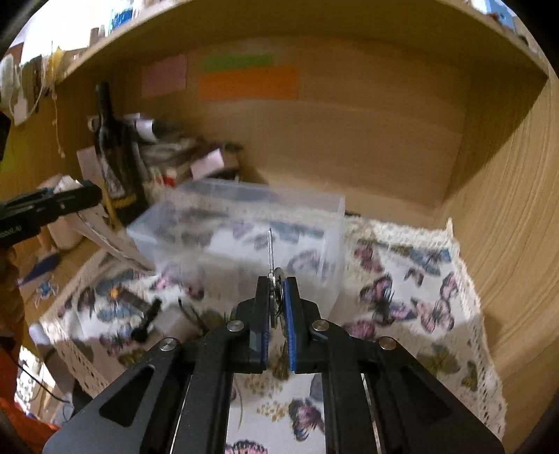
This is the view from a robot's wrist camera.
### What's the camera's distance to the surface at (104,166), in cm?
28.3

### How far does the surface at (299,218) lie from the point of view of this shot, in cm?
36.7

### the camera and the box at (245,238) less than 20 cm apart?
No

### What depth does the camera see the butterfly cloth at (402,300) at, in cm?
23.4

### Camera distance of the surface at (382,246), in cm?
32.0

